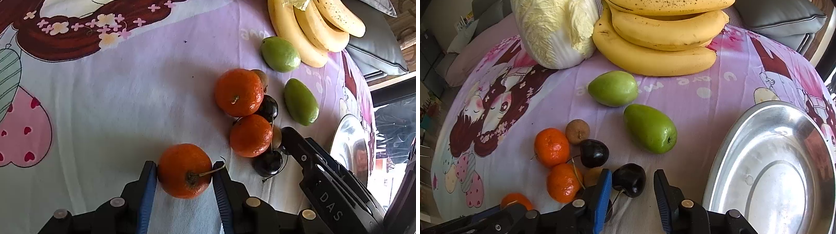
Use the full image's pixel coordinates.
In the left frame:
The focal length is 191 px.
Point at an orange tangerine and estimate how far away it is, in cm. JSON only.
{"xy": [185, 170], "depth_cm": 10.9}
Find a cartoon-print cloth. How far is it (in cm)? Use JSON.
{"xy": [90, 97], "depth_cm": 12.6}
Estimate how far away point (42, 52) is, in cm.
11.5
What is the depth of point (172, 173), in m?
0.11
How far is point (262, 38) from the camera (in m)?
0.20
